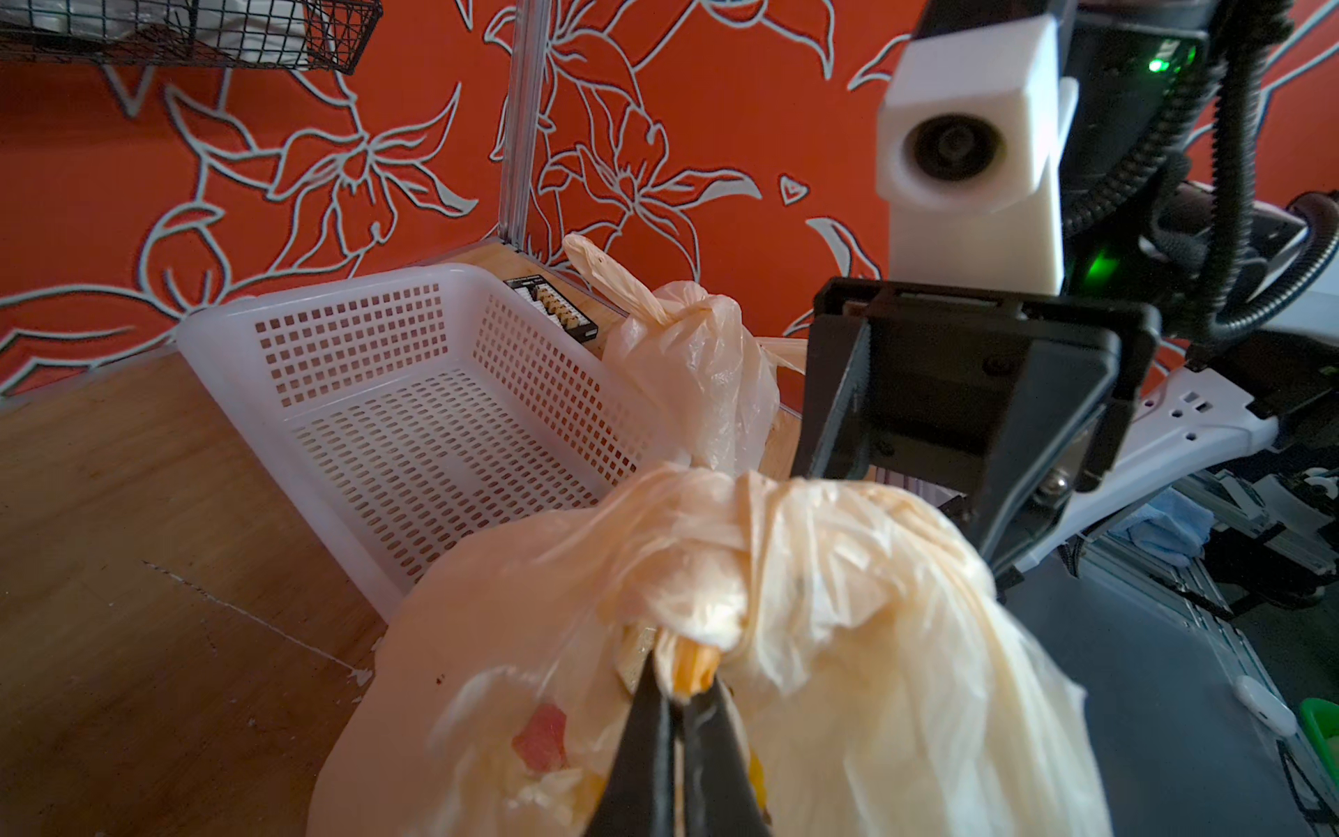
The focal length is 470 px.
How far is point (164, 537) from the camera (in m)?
0.34
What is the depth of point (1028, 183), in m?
0.11
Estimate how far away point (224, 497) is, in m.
0.38
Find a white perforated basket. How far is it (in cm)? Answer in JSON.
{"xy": [425, 413], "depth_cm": 49.0}
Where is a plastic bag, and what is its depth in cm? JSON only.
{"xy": [913, 713], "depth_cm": 7.9}
